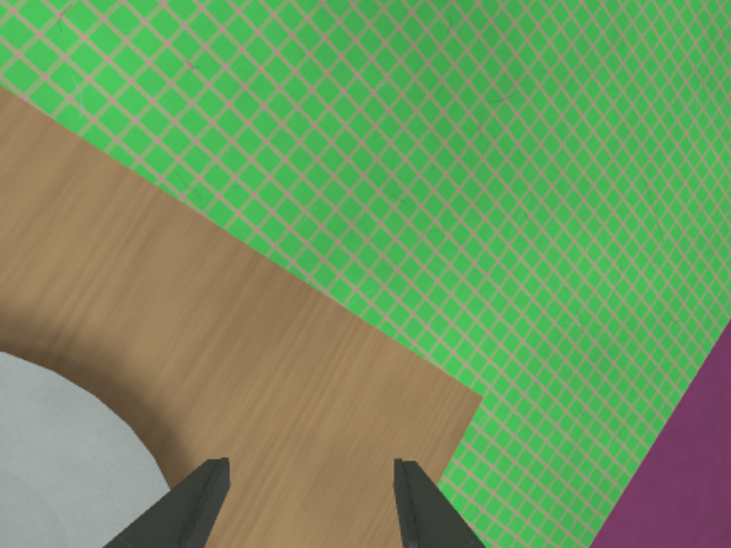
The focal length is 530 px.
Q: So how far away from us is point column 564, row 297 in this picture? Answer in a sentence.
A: As far as I can tell, point column 564, row 297 is 0.245 meters from the camera.
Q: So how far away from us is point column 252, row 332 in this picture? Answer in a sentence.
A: As far as I can tell, point column 252, row 332 is 0.185 meters from the camera.
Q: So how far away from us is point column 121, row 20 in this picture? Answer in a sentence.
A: As far as I can tell, point column 121, row 20 is 0.166 meters from the camera.
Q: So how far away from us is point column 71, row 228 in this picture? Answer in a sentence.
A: As far as I can tell, point column 71, row 228 is 0.160 meters from the camera.
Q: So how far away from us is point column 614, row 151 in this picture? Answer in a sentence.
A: As far as I can tell, point column 614, row 151 is 0.254 meters from the camera.
